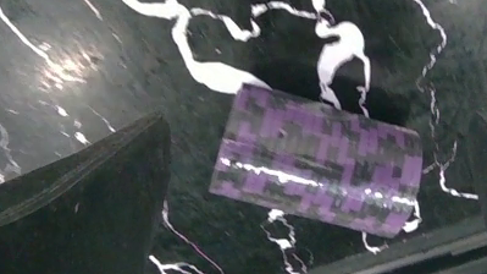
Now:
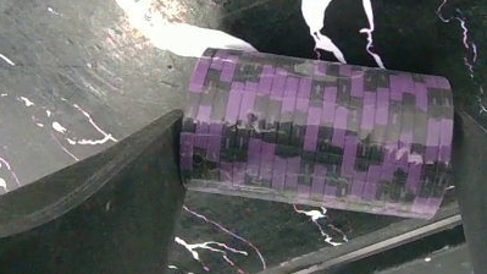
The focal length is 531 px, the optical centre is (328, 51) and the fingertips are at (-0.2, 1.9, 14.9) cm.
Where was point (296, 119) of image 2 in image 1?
[312, 141]
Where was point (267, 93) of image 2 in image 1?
[292, 119]
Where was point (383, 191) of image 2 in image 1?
[366, 206]
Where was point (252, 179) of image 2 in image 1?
[270, 184]
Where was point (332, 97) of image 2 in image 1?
[338, 129]
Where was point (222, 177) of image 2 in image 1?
[247, 181]
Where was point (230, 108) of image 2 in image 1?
[264, 125]
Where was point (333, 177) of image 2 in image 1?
[333, 189]
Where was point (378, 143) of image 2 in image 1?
[369, 167]
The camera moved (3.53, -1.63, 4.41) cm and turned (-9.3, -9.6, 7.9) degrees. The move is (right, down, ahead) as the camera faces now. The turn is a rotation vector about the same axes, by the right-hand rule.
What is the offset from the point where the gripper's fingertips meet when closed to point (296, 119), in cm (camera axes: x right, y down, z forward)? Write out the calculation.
Same point in image 1: (312, 141)
Lens distortion: small
Without the rotation = (312, 141) rotated by (9.3, 9.6, -7.9) degrees = (408, 50)
Disparity in x = 408 - 296 = 112 px
Pixels from centre = 408 - 328 = 80 px
Depth = (focal length * move right - pixels from centre * move ahead) / disparity = (531 * 3.53 - 80 * 4.41) / 112 = (1874.43 - 352.8) / 112 = 1521.63 / 112 = 13.6 cm
Right of the camera = (x - centre x) * depth / focal length = (296 - 328) * 13.6 / 531 = -0.8 cm
Down from the camera = (y - centre y) * depth / focal length = (119 - 51) * 13.6 / 531 = 1.7 cm
From the fingertips = (right, down, depth) - fingertips = (-0.8, 1.7, 13.6) - (-0.2, 1.9, 14.9) = (-0.6, -0.2, -1.3) cm
Between the fingers? maybe
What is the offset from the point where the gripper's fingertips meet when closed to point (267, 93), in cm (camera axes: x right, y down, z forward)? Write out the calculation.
Same point in image 1: (292, 119)
Lens distortion: small
Without the rotation = (292, 119) rotated by (9.3, 9.6, -7.9) degrees = (385, 31)
Disparity in x = 385 - 267 = 118 px
Pixels from centre = 385 - 328 = 57 px
Depth = (focal length * move right - pixels from centre * move ahead) / disparity = (531 * 3.53 - 57 * 4.41) / 118 = (1874.43 - 251.37) / 118 = 1623.06 / 118 = 13.8 cm
Right of the camera = (x - centre x) * depth / focal length = (267 - 328) * 13.8 / 531 = -1.6 cm
Down from the camera = (y - centre y) * depth / focal length = (93 - 51) * 13.8 / 531 = 1.1 cm
From the fingertips = (right, down, depth) - fingertips = (-1.6, 1.1, 13.8) - (-0.2, 1.9, 14.9) = (-1.4, -0.8, -1.1) cm
Between the fingers? maybe
